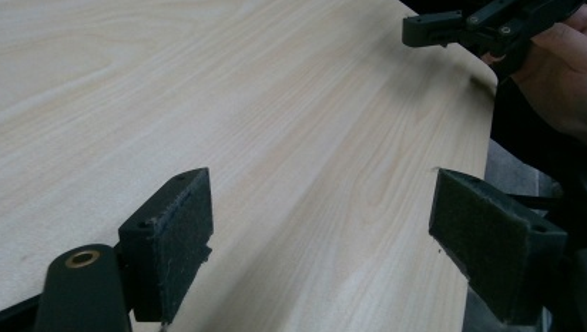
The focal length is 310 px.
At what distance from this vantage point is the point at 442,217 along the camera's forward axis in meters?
0.093

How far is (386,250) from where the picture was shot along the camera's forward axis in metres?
0.170

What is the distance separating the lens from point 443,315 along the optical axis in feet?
0.529

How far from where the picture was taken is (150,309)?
2.68 inches

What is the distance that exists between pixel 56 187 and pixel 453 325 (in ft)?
0.648

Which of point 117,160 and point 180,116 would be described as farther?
point 180,116

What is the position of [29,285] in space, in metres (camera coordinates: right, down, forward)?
(-0.089, 0.040, 0.104)

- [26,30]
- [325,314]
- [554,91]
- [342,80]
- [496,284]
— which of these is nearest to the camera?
[496,284]

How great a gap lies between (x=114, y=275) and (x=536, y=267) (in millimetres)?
86

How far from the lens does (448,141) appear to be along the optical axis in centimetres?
25.6

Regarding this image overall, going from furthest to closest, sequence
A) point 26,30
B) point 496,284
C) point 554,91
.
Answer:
point 554,91, point 26,30, point 496,284

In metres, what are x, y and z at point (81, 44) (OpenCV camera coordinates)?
(-0.114, -0.065, 0.167)

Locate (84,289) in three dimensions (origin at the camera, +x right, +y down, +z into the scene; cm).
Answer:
(-3.7, 2.2, 5.4)

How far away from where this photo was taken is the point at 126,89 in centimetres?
16.2

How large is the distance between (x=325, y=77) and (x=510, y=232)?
19.1 cm

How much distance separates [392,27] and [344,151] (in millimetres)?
217

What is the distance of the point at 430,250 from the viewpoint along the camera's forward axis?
18.3 centimetres

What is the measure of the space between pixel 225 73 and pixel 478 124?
241mm

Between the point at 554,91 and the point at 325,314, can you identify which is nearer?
the point at 325,314

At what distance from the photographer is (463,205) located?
0.084 meters

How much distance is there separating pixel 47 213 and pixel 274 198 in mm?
94

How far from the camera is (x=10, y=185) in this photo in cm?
11.7

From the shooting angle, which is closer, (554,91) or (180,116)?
(180,116)
